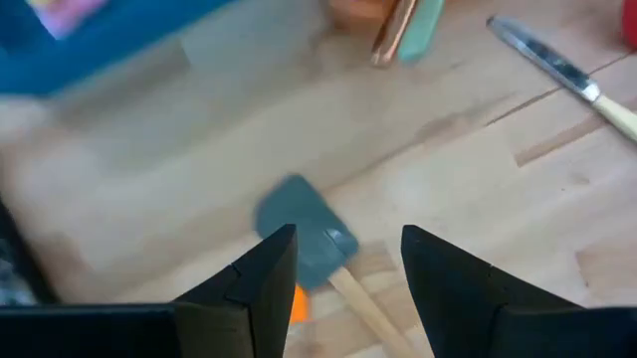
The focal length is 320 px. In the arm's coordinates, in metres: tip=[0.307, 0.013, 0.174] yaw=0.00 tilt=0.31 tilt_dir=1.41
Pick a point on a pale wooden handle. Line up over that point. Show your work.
Pale wooden handle: pixel (345, 283)
Going straight down, the gripper lands at: (323, 197)
Gap right in the picture ≈ 0.019 m
Gap up in the picture ≈ -0.075 m
Picture right, in the arm's axes = (cos(yaw), sin(yaw)) = (cos(0.00), sin(0.00)) = (1.000, 0.000)
Picture up, in the arm's axes = (-sin(yaw), cos(yaw)) = (0.000, 1.000)
Move = gap right · picture right + gap up · picture up = 0.019 · (1.000, 0.000) + (-0.075) · (0.000, 1.000) = (0.019, -0.075) m
New position = tip + move = (0.307, 0.013) + (0.019, -0.075) = (0.326, -0.062) m
Length of the move = √(0.019² + (-0.075)²) = 0.077 m
Already lined up (within 0.02 m)? 0.077 ≥ 0.02, so no
